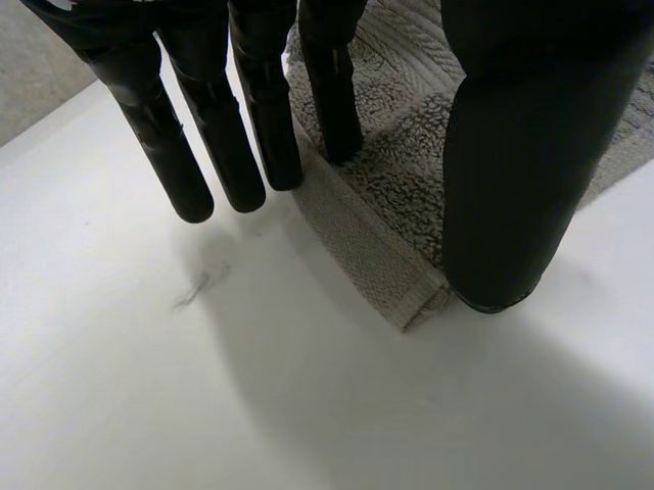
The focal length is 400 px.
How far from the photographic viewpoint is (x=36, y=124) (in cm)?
55.2

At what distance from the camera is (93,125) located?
0.509 m

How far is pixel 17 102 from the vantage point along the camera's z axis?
54.7 centimetres

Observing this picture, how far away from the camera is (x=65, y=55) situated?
1.806ft

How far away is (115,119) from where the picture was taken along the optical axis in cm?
49.9

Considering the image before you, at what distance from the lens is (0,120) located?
54.6 cm
